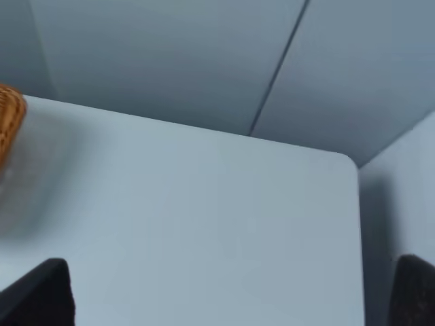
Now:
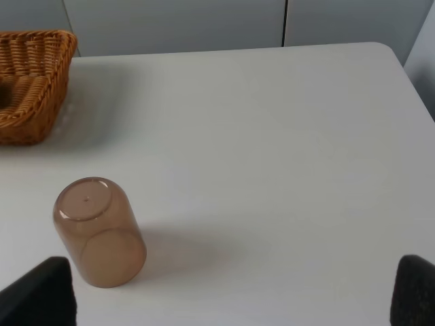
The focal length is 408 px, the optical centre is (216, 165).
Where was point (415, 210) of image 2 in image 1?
out of view
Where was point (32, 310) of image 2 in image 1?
on the gripper
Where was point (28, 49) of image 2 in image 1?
out of view
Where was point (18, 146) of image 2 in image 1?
out of view
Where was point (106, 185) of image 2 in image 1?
out of view
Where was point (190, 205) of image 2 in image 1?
out of view
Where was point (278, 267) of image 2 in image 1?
out of view
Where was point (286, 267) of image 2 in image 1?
out of view
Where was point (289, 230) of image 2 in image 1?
out of view
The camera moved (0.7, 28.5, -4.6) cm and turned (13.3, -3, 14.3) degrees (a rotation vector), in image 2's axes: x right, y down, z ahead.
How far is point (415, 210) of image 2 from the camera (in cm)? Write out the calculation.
In image 1: out of view, so can't triangulate
Depth by eye ≈ 44.0 cm
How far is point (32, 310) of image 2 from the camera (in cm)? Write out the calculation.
In image 1: it moves with the camera, so can't triangulate
Depth by eye ≈ 9.4 cm
